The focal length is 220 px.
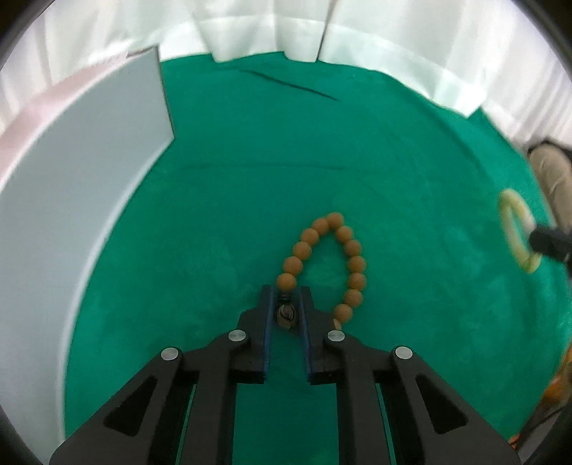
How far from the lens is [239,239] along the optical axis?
0.480 feet

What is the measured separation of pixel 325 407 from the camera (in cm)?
10.3

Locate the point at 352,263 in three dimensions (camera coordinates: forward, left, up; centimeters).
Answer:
(13.9, -4.6, -1.8)

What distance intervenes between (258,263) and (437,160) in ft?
0.832

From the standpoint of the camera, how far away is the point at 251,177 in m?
0.171

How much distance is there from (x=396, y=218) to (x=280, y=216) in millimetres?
98

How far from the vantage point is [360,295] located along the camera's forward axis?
0.129 m

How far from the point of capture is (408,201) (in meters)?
0.180

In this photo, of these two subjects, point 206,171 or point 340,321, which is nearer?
point 340,321

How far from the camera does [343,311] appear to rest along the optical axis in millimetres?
122

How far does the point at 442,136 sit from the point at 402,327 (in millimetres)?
295

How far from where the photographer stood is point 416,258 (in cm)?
15.5

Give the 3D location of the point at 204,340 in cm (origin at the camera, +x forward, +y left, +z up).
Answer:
(11.5, 4.7, -6.2)

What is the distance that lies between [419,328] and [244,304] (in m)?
0.127

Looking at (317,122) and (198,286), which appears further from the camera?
(317,122)

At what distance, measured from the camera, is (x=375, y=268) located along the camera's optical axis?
14.7 centimetres

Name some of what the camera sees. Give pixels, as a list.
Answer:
- brown bead bracelet (351, 262)
- white open box (83, 172)

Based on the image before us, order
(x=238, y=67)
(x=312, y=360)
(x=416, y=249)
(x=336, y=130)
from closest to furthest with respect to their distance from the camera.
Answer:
(x=312, y=360), (x=416, y=249), (x=336, y=130), (x=238, y=67)
